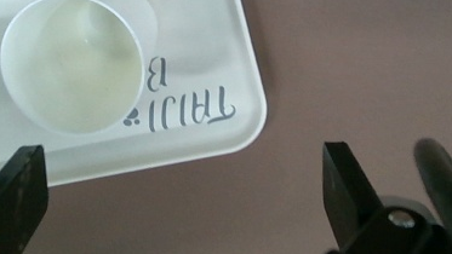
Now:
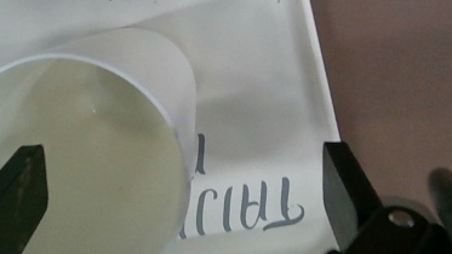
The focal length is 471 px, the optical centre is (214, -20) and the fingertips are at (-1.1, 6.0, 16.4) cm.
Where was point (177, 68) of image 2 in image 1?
[144, 12]
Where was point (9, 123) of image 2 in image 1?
[32, 53]
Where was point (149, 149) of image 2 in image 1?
[127, 67]
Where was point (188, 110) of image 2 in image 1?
[152, 42]
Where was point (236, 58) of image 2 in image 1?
[185, 4]
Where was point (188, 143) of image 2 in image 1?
[154, 65]
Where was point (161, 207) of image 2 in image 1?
[137, 109]
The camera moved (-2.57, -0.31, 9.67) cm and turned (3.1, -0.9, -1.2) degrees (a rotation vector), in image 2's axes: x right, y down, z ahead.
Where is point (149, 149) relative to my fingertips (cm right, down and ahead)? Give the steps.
Same point in image 1: (127, 67)
Lens distortion: small
Without the rotation = (127, 67) rotated by (-3.1, 0.9, 1.2) degrees = (132, 92)
Parallax in y = 92 - 149 = -57 px
Pixels from centre = 92 - (-20) = 112 px
Depth = (focal length * move down - pixels from centre * move ahead) / parallax = (471 * (-0.31) - 112 * 9.67) / (-57) = (-146.01 - 1083.04) / (-57) = -1229.05 / (-57) = 21.6 cm
Right of the camera = (x - centre x) * depth / focal length = (149 - 214) * 21.6 / 471 = -3.0 cm
Down from the camera = (y - centre y) * depth / focal length = (149 - (-20)) * 21.6 / 471 = 7.8 cm
Offset = (right, down, depth) - fingertips = (-3.0, 7.8, 21.6) - (-1.1, 6.0, 16.4) = (-1.9, 1.8, 5.2) cm
Is that point where the fingertips would close? no
